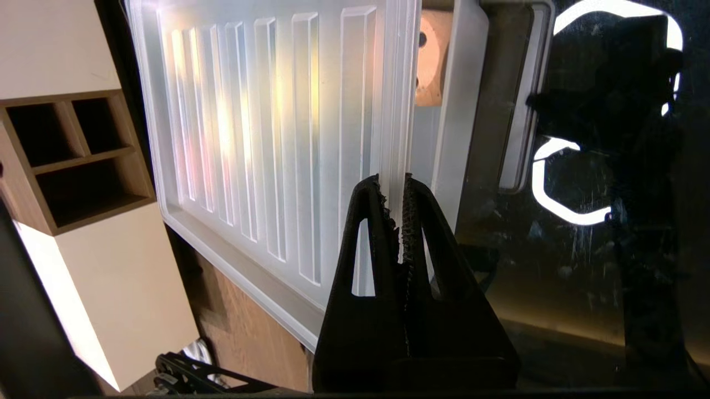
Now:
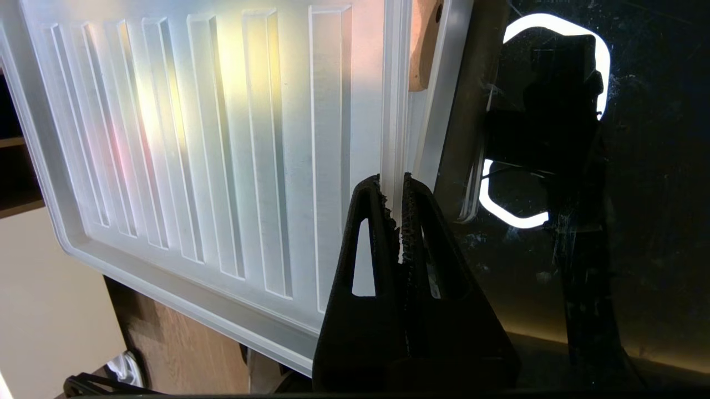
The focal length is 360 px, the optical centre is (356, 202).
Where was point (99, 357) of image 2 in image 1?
[177, 343]
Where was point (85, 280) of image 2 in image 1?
[164, 274]
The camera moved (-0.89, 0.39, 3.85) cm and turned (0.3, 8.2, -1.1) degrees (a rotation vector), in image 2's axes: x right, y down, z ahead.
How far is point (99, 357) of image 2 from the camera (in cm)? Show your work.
In image 1: (177, 343)
Lens distortion: small
Without the rotation = (177, 343) rotated by (-0.3, -8.2, 1.1) degrees = (104, 354)
Shift in x = 104 - 99 = 5 px, too small to triangulate
Depth: about 115.4 cm
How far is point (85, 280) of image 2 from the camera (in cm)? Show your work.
In image 1: (164, 274)
Lens distortion: small
Without the rotation = (164, 274) rotated by (-0.3, -8.2, 1.1) degrees = (90, 278)
Shift in x = 90 - 85 = 5 px, too small to triangulate
Depth: about 108.0 cm
